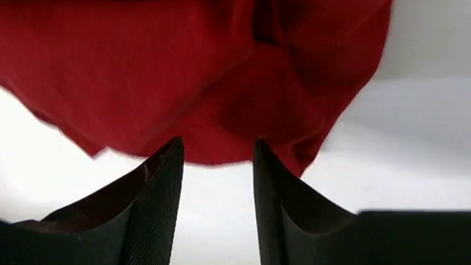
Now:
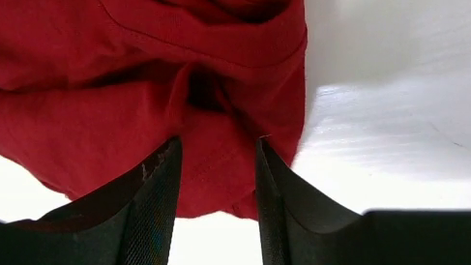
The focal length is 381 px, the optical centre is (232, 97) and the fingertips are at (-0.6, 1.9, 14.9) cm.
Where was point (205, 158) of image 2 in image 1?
[245, 97]
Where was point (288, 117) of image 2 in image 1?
[360, 58]
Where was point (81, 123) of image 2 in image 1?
[98, 44]
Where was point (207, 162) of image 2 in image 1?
[246, 104]
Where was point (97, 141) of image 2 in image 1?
[116, 69]
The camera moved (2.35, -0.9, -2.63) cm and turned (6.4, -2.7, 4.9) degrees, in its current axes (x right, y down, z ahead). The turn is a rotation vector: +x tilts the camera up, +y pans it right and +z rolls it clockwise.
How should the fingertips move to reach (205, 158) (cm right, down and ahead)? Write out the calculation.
In image 1: (245, 97)
Lens distortion: small
Without the rotation = (245, 97) rotated by (-6.4, 2.7, -4.9) degrees = (265, 138)
Parallax in x = 265 − 205 = 60 px
Pixels from centre = 265 − 232 = 33 px
Depth = (focal length × move right − pixels from centre × move ahead) ÷ parallax = (381 × 2.35 − 33 × (-2.63)) ÷ 60 = (895.35 − (-86.79)) ÷ 60 = 982.14 ÷ 60 = 16.4 cm
Right of the camera = (x − centre x) × depth ÷ focal length = (205 − 232) × 16.4 ÷ 381 = -1.2 cm
Down from the camera = (y − centre y) × depth ÷ focal length = (158 − 97) × 16.4 ÷ 381 = 2.6 cm
From the fingertips = (right, down, depth) − fingertips = (-1.2, 2.6, 16.4) − (-0.6, 1.9, 14.9) = (-0.6, 0.7, 1.5) cm
Between the fingers? maybe
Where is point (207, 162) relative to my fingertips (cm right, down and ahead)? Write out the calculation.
In image 1: (246, 104)
Lens distortion: small
Without the rotation = (246, 104) rotated by (-6.4, 2.7, -4.9) degrees = (267, 145)
Parallax in x = 267 − 207 = 60 px
Pixels from centre = 267 − 232 = 35 px
Depth = (focal length × move right − pixels from centre × move ahead) ÷ parallax = (381 × 2.35 − 35 × (-2.63)) ÷ 60 = (895.35 − (-92.05)) ÷ 60 = 987.4 ÷ 60 = 16.5 cm
Right of the camera = (x − centre x) × depth ÷ focal length = (207 − 232) × 16.5 ÷ 381 = -1.1 cm
Down from the camera = (y − centre y) × depth ÷ focal length = (162 − 97) × 16.5 ÷ 381 = 2.8 cm
From the fingertips = (right, down, depth) − fingertips = (-1.1, 2.8, 16.5) − (-0.6, 1.9, 14.9) = (-0.5, 0.9, 1.6) cm
Between the fingers? maybe
